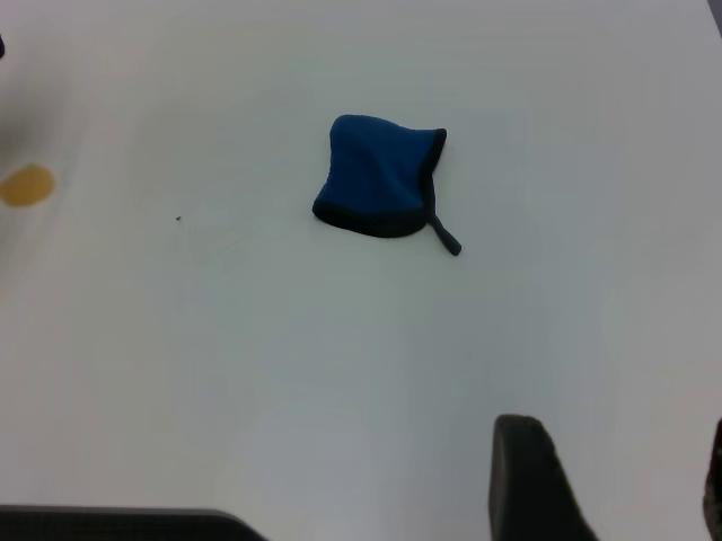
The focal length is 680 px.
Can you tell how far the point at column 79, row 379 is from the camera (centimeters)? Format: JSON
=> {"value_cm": 52.0}
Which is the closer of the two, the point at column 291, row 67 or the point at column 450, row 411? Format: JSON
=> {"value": "point at column 450, row 411"}
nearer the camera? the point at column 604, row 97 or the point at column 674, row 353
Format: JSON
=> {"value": "point at column 674, row 353"}
